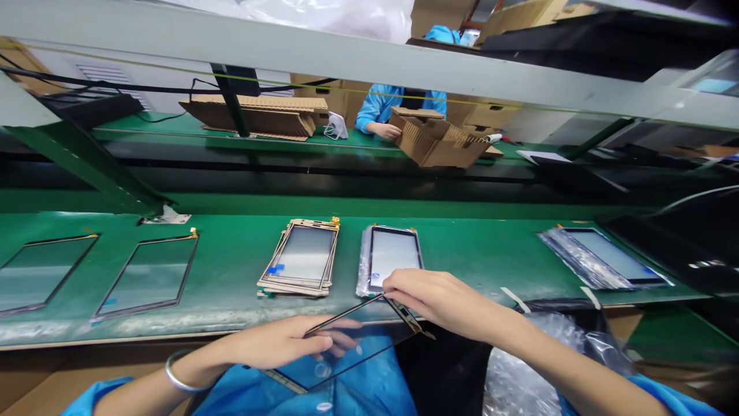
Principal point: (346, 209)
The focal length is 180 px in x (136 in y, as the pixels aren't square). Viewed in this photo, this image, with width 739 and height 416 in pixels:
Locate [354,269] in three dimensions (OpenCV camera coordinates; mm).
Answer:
(19, 191, 441)

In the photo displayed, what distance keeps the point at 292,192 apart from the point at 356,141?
62.9 centimetres

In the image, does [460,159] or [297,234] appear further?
[460,159]

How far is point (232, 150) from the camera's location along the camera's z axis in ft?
3.432

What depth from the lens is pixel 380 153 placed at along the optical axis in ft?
3.749

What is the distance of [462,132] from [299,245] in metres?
1.152

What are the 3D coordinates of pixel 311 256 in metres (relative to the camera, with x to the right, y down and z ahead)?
(-0.076, 0.139, 0.410)

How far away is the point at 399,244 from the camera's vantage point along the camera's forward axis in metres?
0.455

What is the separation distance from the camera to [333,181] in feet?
4.189

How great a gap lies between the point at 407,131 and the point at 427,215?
2.075 ft

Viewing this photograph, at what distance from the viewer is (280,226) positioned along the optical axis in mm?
511

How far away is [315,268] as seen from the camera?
0.386 meters

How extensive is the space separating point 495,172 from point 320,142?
114.5 centimetres

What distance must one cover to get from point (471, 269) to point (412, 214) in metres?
0.286

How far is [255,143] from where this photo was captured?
0.974 m

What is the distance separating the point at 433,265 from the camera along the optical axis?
0.479 metres

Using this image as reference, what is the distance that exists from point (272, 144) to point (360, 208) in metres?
0.747

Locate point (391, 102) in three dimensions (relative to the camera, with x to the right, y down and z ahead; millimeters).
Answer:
(287, -893, 1157)

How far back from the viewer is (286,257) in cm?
40.4
